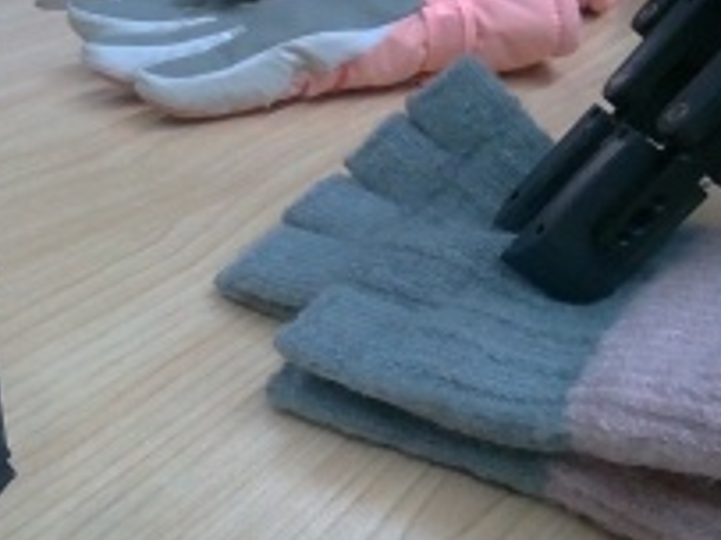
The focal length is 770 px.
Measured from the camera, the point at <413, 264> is 19.3 centimetres away.
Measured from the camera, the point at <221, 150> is 29.4 centimetres away.
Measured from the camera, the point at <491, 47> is 33.1 centimetres away.
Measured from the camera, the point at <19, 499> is 15.8 centimetres away.
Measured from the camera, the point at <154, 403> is 18.2 centimetres away.
